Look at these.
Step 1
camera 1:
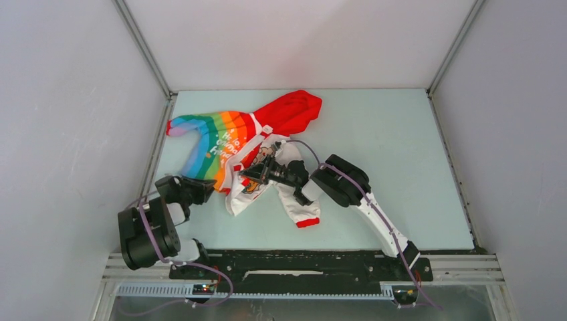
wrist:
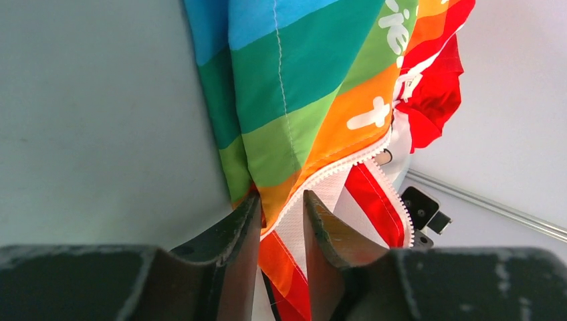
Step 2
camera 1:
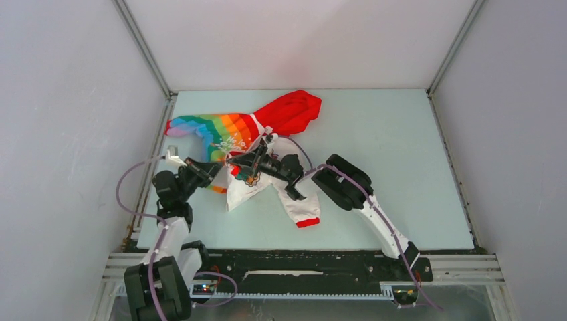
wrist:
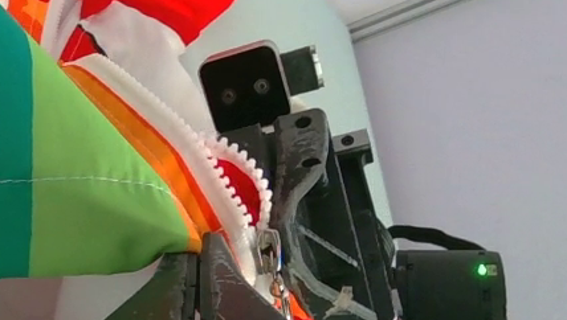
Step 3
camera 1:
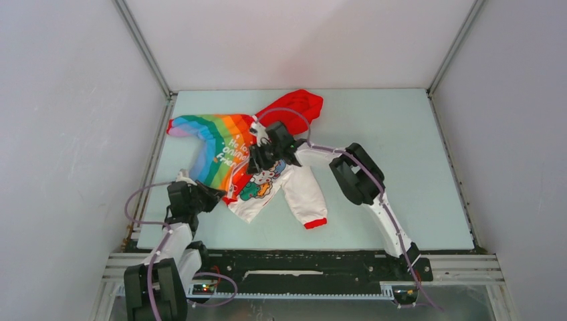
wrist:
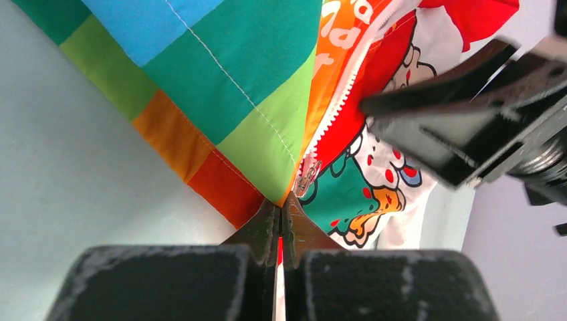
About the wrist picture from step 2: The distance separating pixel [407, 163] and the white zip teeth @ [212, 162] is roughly 87.5cm.
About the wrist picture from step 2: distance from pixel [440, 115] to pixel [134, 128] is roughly 89.6cm
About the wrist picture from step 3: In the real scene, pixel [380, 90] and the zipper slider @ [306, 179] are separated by 11.7cm, point to point.
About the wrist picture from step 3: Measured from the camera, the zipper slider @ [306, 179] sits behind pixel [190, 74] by 9.1cm.
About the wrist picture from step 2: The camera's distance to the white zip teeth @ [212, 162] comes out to 15.0cm.
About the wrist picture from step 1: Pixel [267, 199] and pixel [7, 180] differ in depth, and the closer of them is pixel [7, 180].
